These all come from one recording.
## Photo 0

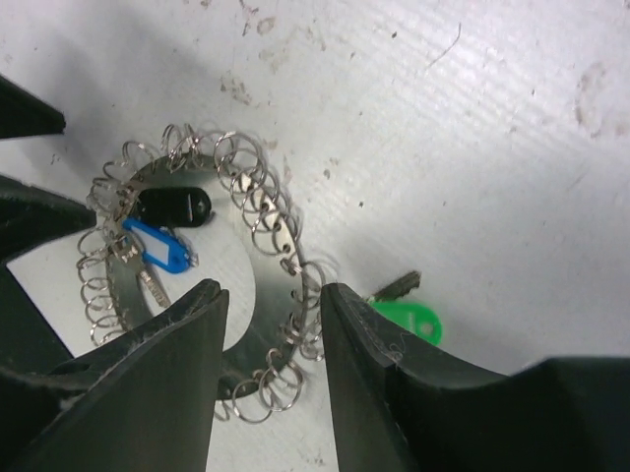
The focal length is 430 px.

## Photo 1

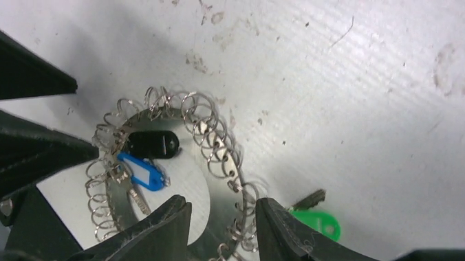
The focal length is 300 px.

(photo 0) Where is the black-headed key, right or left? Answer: Left.
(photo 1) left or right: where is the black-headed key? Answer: Left.
